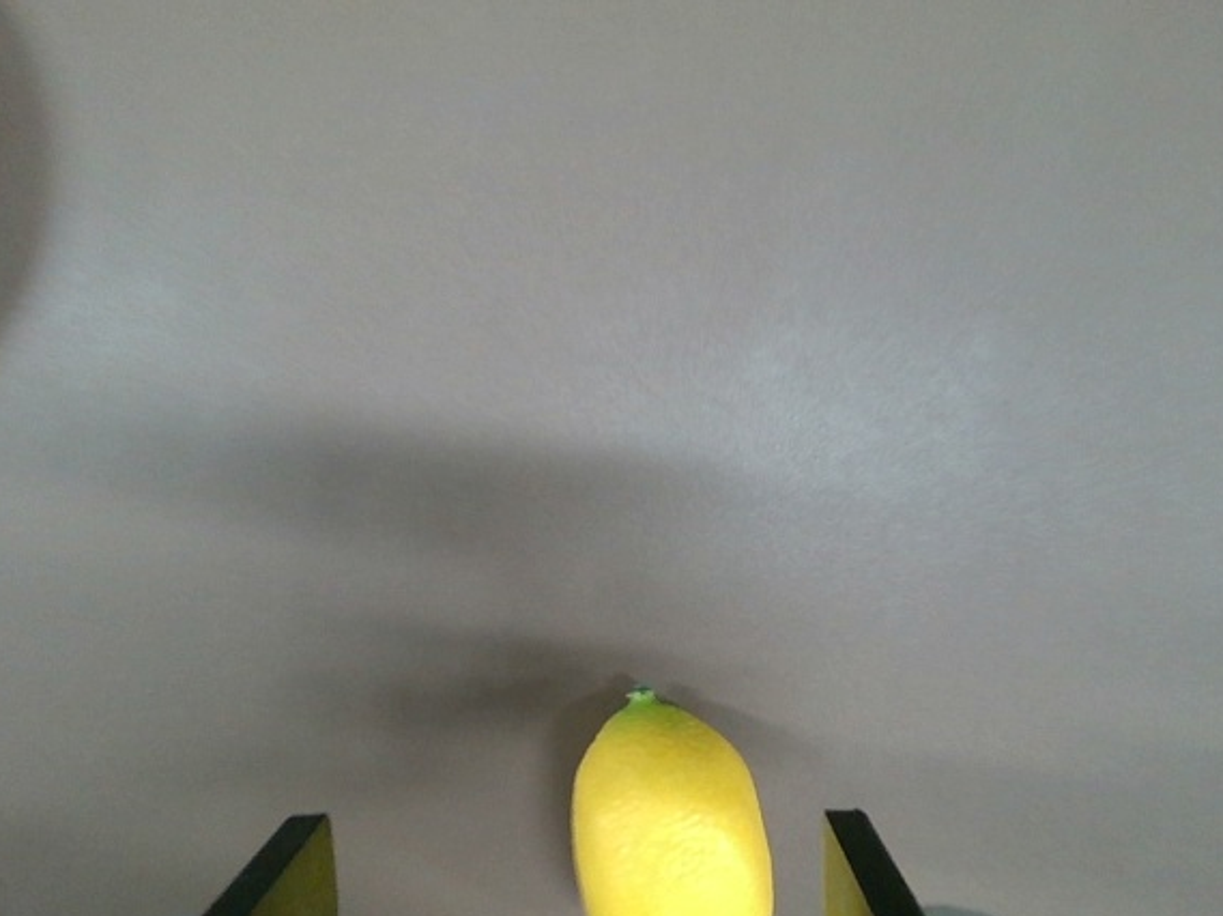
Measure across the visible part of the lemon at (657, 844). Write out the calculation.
Real span ≈ 5.7 cm
Opposite edges: (574, 862), (761, 824)
Span in pixels = √((761 - 574)² + (862 - 824)²) = 191 px
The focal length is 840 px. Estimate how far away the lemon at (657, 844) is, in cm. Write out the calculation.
Depth = focal length · real span / span in pixels = 840 · 5.7 / 191 = 25.1 cm
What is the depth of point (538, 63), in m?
0.28
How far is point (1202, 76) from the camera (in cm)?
27.0
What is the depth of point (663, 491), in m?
0.29
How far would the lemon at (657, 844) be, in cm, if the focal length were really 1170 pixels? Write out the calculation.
Depth = focal length · real span / span in pixels = 1170 · 5.7 / 191 = 34.9 cm
